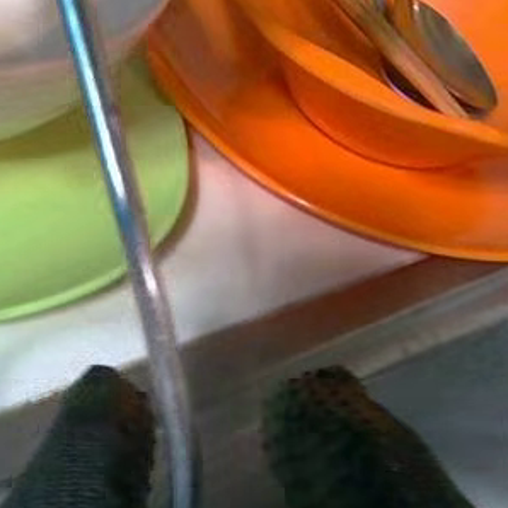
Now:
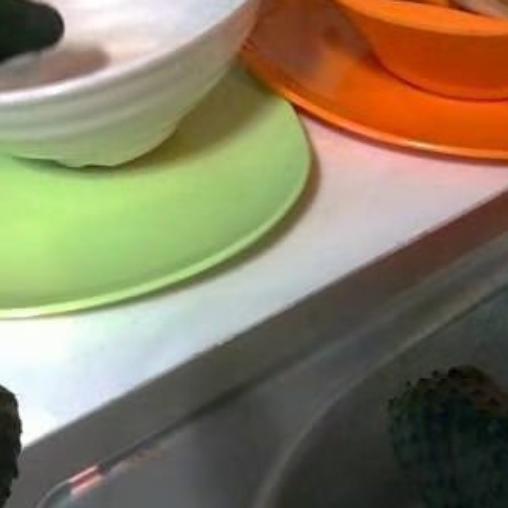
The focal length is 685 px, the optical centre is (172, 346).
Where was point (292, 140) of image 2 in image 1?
[172, 169]
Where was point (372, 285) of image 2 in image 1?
[220, 359]
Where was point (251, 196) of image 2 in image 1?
[111, 226]
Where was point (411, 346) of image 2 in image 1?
[245, 436]
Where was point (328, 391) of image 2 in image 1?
hidden
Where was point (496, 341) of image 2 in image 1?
hidden
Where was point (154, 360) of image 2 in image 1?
out of view
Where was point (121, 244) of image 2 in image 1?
out of view
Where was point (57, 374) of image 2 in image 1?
out of view
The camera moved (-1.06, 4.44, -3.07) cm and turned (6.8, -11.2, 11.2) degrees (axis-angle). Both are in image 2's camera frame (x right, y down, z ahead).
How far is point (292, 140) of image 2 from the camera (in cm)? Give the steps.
Match in image 1: (172, 169)
Lens distortion: small
Corrected for the turn = (172, 169) rotated by (-6.8, 11.2, -11.2) degrees = (279, 242)
Parallax in y = 242 − 140 = 102 px
Pixels from centre = 242 − 346 = -104 px
Depth = (focal length × move down − pixels from centre × move ahead) ÷ parallax = (685 × 4.44 − (-104) × (-3.07)) ÷ 102 = (3041.4 − 319.28) ÷ 102 = 2722.12 ÷ 102 = 26.7 cm
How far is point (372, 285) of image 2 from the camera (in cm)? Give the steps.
Match in image 1: (220, 359)
Lens distortion: small
Corrected for the turn = (220, 359) rotated by (-6.8, 11.2, -11.2) degrees = (368, 419)
Parallax in y = 419 − 285 = 134 px
Pixels from centre = 419 − 346 = 73 px
Depth = (focal length × move down − pixels from centre × move ahead) ÷ parallax = (685 × 4.44 − 73 × (-3.07)) ÷ 134 = (3041.4 − (-224.11)) ÷ 134 = 3265.51 ÷ 134 = 24.4 cm
